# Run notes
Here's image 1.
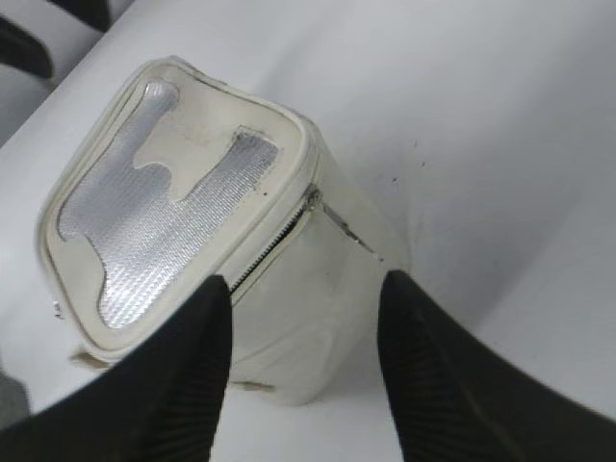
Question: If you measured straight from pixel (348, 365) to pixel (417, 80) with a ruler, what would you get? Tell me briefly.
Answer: Roughly 17.6 cm in a straight line.

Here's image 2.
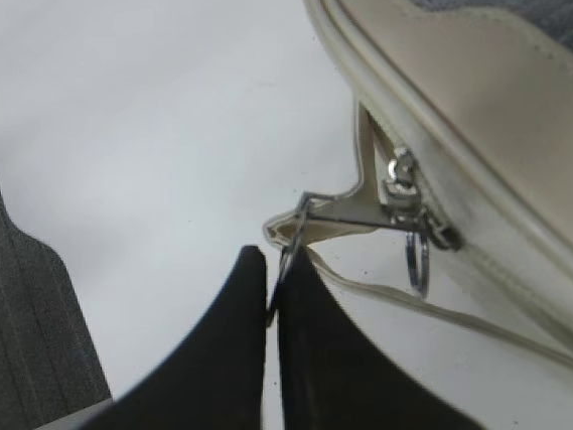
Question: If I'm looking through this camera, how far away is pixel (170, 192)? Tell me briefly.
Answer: It's about 21.4 cm away.

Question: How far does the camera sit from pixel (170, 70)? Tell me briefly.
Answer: The camera is 23.4 cm from pixel (170, 70).

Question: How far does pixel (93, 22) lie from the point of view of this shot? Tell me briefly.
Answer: 26.1 cm.

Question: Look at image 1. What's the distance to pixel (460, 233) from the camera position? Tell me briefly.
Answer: Approximately 23.7 cm.

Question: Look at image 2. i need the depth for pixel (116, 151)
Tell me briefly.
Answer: Close to 23.2 cm.

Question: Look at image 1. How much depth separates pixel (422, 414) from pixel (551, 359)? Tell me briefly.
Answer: Pixel (551, 359) is 10.9 cm farther back.

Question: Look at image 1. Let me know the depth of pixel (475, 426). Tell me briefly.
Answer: That's 6.1 cm.

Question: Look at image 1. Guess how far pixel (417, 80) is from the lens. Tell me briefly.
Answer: It's 29.6 cm away.

